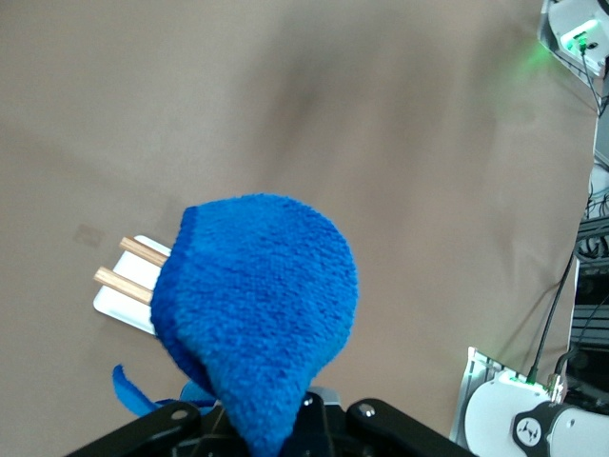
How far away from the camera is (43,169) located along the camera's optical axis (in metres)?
0.461

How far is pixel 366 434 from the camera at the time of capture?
0.102 m

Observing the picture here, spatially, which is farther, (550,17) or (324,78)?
(550,17)

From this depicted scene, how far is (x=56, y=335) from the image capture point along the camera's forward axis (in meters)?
0.432

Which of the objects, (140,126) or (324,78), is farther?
(324,78)

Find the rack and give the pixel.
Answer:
[123,300]

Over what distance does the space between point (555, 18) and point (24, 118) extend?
1.235 m

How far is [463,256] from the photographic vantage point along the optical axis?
2.335 feet

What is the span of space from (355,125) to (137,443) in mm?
642

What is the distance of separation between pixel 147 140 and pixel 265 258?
1.598 ft

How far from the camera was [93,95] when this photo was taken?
1.650 feet

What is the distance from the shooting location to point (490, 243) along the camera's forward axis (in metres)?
0.749

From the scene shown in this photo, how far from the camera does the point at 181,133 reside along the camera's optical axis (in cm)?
54.1

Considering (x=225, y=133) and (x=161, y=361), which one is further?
(x=225, y=133)

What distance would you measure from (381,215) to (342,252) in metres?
0.556

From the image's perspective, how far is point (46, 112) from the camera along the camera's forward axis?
475mm

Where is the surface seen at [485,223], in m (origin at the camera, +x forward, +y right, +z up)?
(0.755, 0.367, 0.019)

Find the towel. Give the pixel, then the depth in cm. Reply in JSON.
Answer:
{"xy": [257, 304], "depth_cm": 9.8}

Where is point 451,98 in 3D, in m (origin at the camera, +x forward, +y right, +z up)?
(0.791, 0.311, 0.289)
